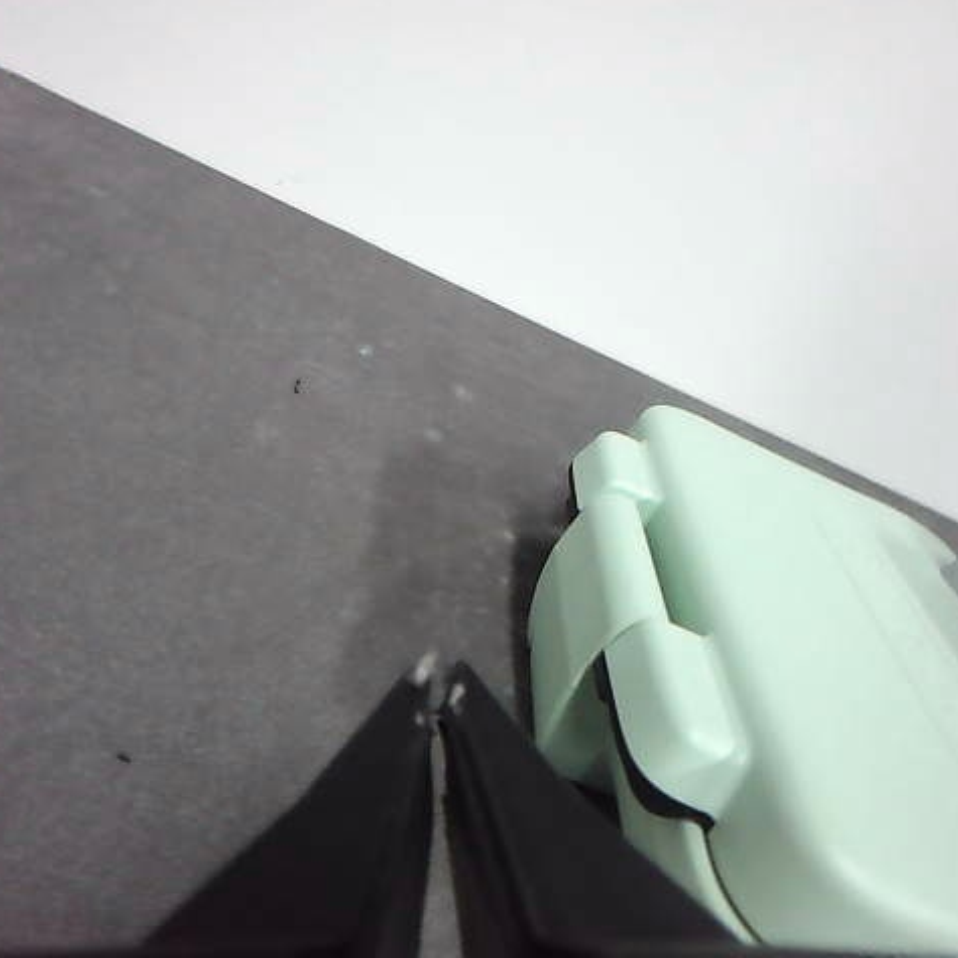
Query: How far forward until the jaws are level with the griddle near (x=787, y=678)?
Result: 11.8 centimeters ahead.
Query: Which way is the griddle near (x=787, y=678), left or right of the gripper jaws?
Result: Going by the photo, right.
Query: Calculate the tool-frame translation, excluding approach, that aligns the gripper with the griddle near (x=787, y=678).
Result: Go 9.7 centimeters to the right and 7.4 centimeters down.
